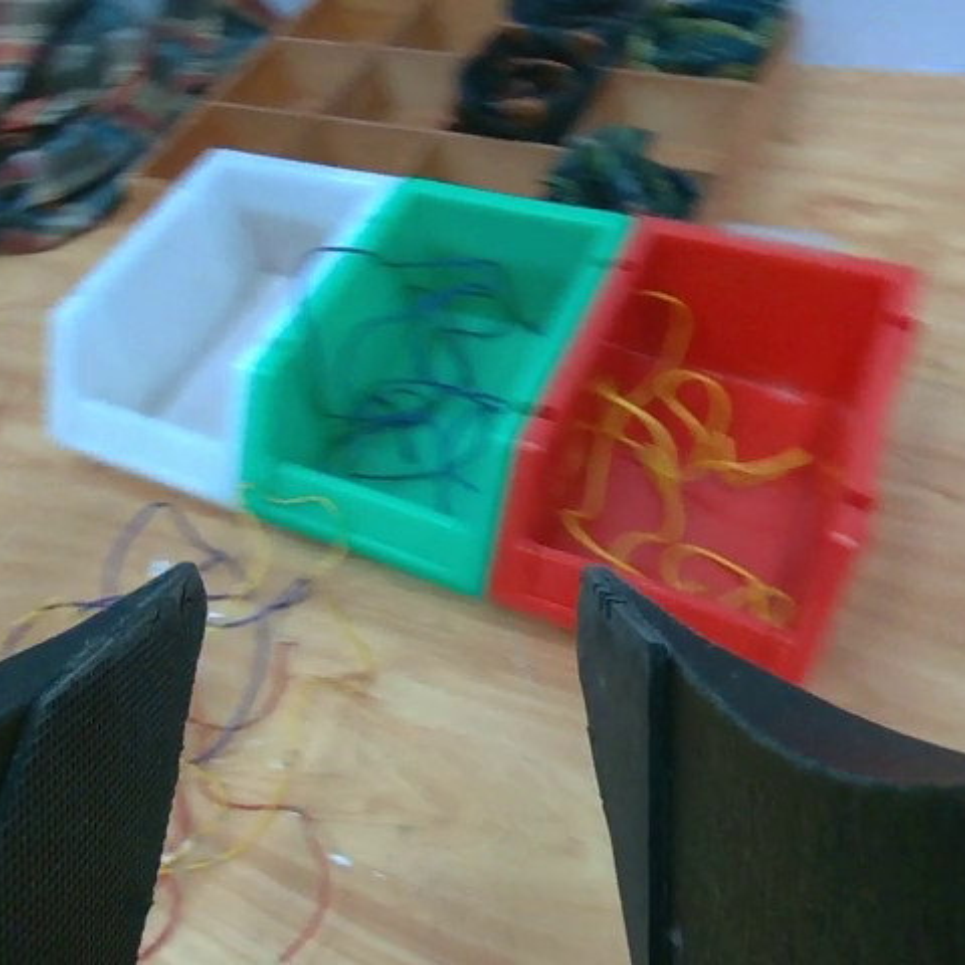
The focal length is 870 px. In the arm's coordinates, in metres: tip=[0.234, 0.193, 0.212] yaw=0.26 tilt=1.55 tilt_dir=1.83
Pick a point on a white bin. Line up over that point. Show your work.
White bin: pixel (181, 302)
Going straight down, the gripper lands at: (502, 891)
Offset right in the image ≈ -0.158 m
Offset up in the image ≈ 0.297 m
Image right, in the arm's axes = (cos(yaw), sin(yaw)) = (cos(0.26), sin(0.26)) = (0.966, 0.257)
Image up, in the arm's axes = (-sin(yaw), cos(yaw)) = (-0.257, 0.966)
Move = offset right × image right + offset up × image up = -0.158 × (0.966, 0.257) + 0.297 × (-0.257, 0.966) = (-0.229, 0.246) m
Goal = tip + move = (0.234, 0.193) + (-0.229, 0.246) = (0.005, 0.439) m
Length of the move = √((-0.229)² + 0.246²) = 0.336 m
Lined up to begin with (within 0.02 m)? 0.336 ≥ 0.02, so no
